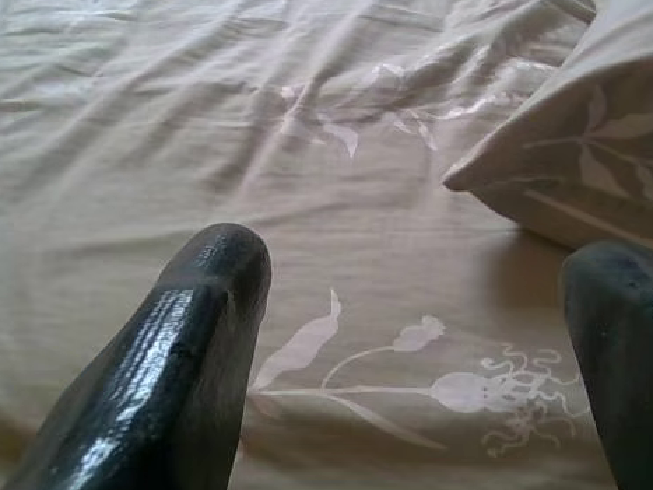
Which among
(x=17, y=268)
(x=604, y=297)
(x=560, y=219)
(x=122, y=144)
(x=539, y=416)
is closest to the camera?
(x=604, y=297)

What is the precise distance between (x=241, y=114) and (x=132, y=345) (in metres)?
0.378

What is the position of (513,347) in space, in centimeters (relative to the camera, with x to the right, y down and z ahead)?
(10.0, 5.5, 29.1)

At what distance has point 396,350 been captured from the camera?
0.301 meters

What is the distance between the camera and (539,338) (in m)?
0.291

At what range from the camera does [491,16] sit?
1.507 feet

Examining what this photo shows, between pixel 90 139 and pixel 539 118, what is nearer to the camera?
pixel 539 118

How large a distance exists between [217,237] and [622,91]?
0.812 feet

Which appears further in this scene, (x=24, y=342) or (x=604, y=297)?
(x=24, y=342)

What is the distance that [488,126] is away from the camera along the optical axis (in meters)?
0.385

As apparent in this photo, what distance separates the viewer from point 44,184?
0.406m

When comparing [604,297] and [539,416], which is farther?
[539,416]

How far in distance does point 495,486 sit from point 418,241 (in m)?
0.142

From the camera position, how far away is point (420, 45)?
1.482ft

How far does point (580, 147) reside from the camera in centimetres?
28.6

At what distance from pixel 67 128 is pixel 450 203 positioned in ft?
0.968

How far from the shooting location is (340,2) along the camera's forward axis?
0.506 metres

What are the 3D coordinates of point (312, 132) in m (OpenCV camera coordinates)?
(-0.010, -0.082, 0.406)

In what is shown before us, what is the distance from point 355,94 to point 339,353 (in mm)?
211

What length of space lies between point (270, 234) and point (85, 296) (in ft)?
0.378

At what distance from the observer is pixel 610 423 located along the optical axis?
8.3 centimetres

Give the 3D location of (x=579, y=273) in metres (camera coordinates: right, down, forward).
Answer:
(0.043, 0.005, 0.091)

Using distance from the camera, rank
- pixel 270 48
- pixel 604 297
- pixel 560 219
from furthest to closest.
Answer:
pixel 270 48 > pixel 560 219 > pixel 604 297
